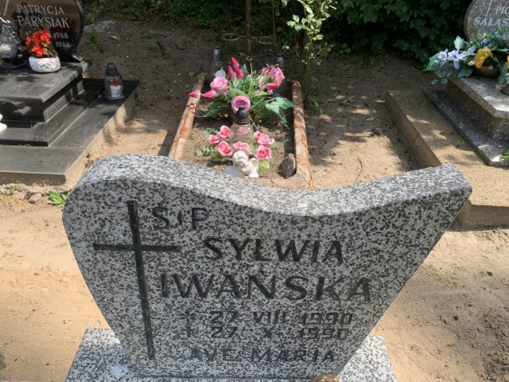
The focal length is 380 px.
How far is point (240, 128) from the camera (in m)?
2.143
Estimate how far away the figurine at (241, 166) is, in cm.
201.3
